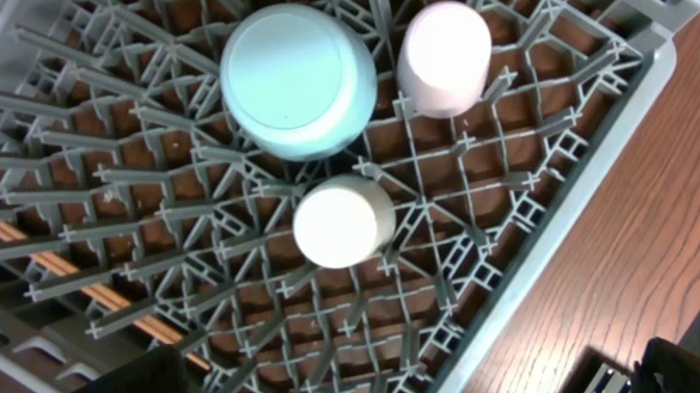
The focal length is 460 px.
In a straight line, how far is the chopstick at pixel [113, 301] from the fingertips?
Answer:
41.6 centimetres
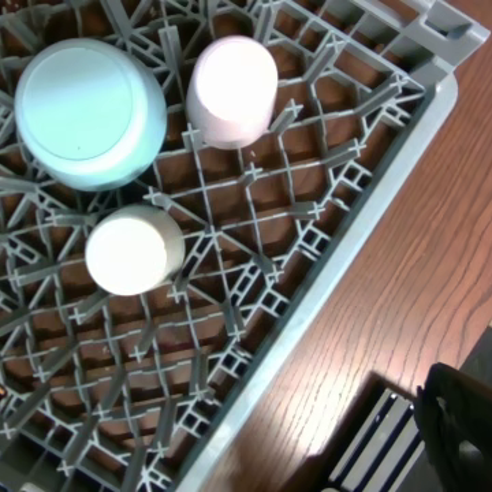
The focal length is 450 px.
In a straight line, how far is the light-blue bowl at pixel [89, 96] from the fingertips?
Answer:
27.4 centimetres
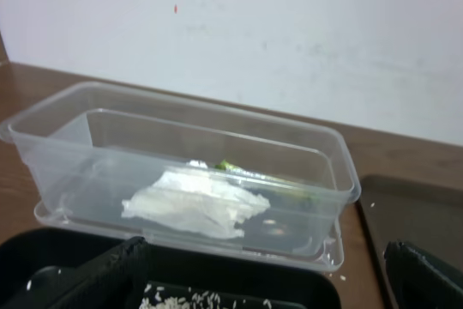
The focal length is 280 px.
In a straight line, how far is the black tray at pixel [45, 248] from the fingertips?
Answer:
24.2 centimetres
